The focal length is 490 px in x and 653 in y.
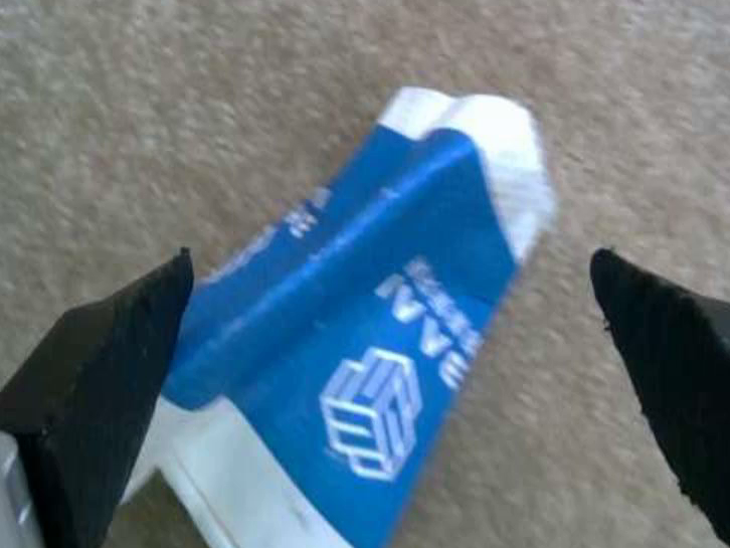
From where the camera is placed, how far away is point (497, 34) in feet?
0.675

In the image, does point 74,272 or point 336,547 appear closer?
point 336,547

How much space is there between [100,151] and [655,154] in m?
0.230

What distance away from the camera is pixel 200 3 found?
0.647 feet

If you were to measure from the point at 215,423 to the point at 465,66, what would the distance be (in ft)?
0.471

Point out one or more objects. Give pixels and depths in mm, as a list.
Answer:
- blue-white carton [355, 353]: 143 mm

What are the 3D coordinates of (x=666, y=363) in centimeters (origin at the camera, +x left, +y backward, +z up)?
(-6.1, -10.0, -1.4)

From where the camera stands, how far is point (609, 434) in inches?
7.58

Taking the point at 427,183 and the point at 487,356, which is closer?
the point at 427,183

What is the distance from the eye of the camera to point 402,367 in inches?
5.80

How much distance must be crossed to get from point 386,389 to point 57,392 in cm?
9.1

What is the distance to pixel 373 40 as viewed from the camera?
0.199 m

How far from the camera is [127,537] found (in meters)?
0.177

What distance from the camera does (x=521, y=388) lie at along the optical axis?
190 mm

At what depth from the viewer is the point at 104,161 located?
186 mm

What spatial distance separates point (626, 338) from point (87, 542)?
112mm

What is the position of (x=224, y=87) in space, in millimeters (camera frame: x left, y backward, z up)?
(56, -193, 56)

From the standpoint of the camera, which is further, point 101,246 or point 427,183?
point 101,246
